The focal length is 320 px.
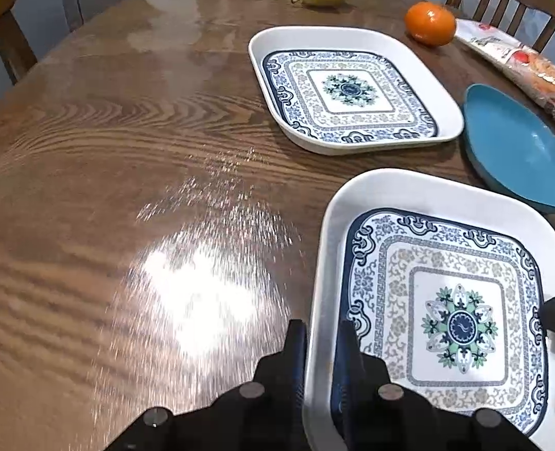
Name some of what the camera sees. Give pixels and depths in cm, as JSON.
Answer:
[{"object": "wooden table", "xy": [120, 183], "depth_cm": 17.5}]

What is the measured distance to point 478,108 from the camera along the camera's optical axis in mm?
225

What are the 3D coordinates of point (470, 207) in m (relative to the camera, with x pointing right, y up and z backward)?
(0.106, 0.012, -0.151)

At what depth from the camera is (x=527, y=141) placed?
0.22 m

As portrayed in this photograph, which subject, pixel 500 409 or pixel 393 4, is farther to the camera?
pixel 393 4

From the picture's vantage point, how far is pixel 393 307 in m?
0.13

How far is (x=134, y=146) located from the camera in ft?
0.62

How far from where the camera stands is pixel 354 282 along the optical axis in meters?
0.14

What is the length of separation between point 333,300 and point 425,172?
12.0 centimetres

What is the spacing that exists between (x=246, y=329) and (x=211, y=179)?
87 mm

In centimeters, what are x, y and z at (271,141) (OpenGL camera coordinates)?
(-0.5, 5.3, -19.6)

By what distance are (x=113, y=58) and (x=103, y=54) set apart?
21 millimetres

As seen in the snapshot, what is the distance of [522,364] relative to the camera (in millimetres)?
116

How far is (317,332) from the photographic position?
0.389 feet

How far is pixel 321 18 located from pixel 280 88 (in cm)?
15.8

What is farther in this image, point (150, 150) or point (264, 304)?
point (150, 150)

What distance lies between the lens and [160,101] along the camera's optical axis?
211 mm

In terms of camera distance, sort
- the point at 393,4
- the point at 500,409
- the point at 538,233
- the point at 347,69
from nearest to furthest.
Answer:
the point at 500,409 → the point at 538,233 → the point at 347,69 → the point at 393,4
